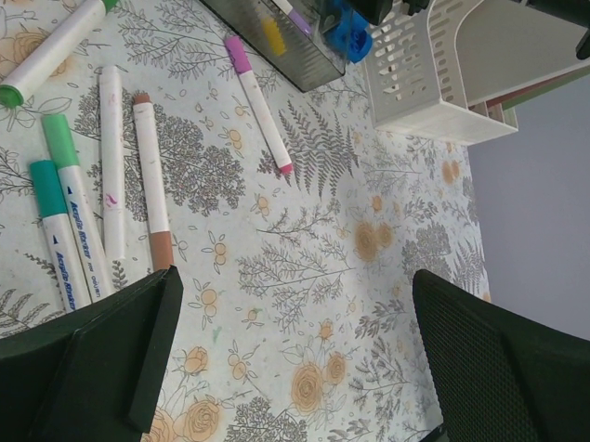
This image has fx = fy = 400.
the marker seen at (x=233, y=45) side relative to gripper (left/right): Left
the marker seen at (x=233, y=45) distance from viewpoint: 337 millimeters
